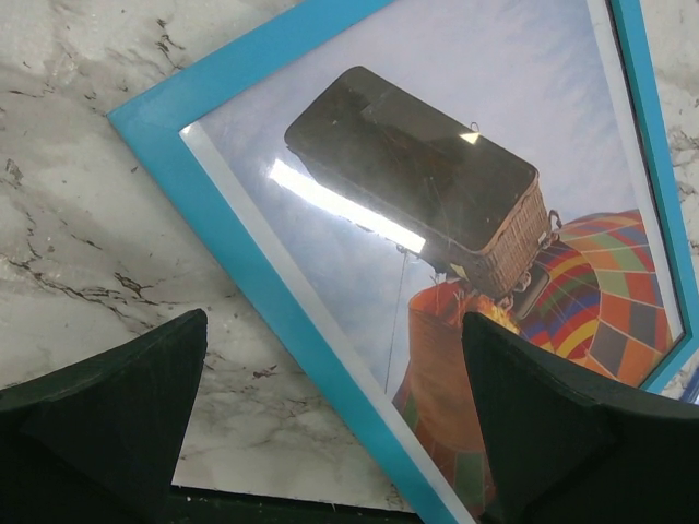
The spot at (229, 169) has a depth from the camera of 0.211 m.
The vector from the spot at (345, 183) to the spot at (229, 169) has a length of 0.063 m.
The picture puts the spot at (265, 418) at a depth of 0.256 m.
The camera sees the spot at (295, 178) at a depth of 0.225 m.
In the real scene, the spot at (295, 178) and the spot at (146, 191) are separated by 0.073 m, point to point.
Between the spot at (345, 183) and the spot at (146, 191), the lens is nearest to the spot at (146, 191).
From the lens, the spot at (469, 276) is about 0.290 m away.
